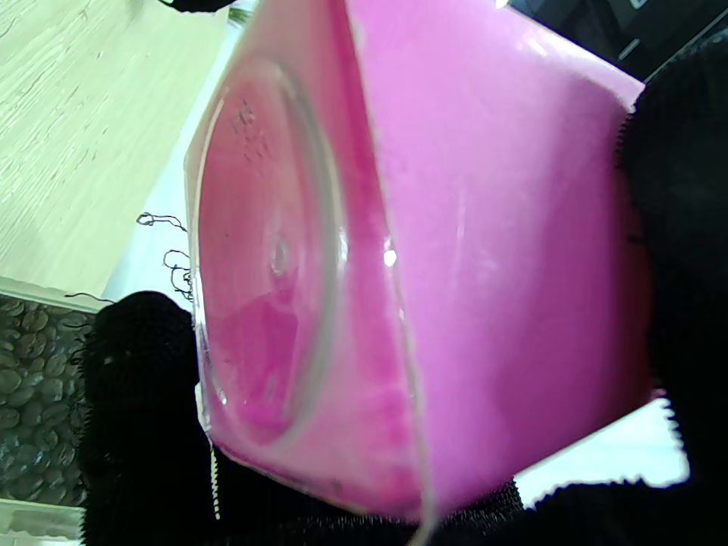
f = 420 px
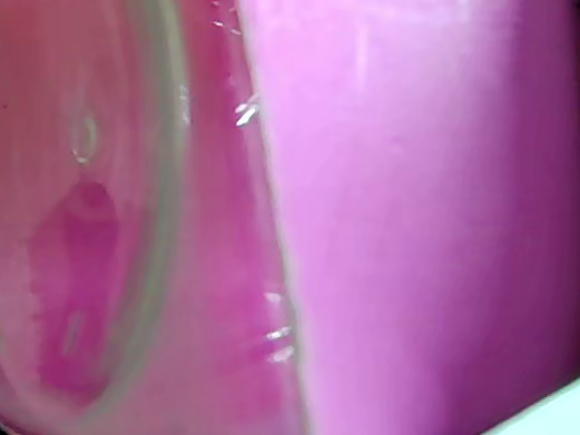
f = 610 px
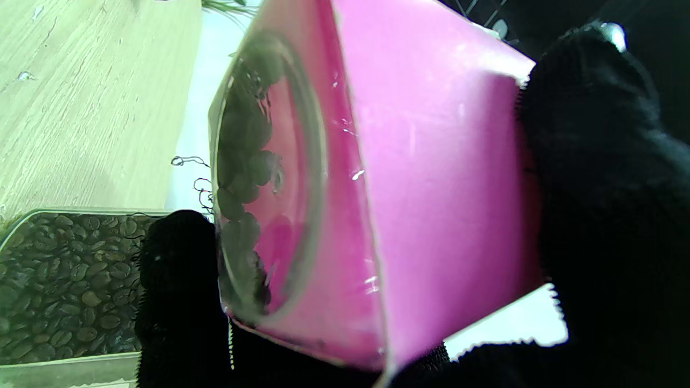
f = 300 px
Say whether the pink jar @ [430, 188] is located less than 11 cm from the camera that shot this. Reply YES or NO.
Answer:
YES
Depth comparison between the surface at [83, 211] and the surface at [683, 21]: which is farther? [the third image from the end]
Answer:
the surface at [683, 21]
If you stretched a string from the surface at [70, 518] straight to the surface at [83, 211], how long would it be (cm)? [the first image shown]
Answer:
approximately 30.2 cm
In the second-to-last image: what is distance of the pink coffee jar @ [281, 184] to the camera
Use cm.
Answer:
approximately 5.6 cm
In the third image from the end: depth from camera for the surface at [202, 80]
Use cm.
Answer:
approximately 76.1 cm
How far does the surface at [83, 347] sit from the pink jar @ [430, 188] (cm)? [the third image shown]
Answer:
approximately 21.1 cm
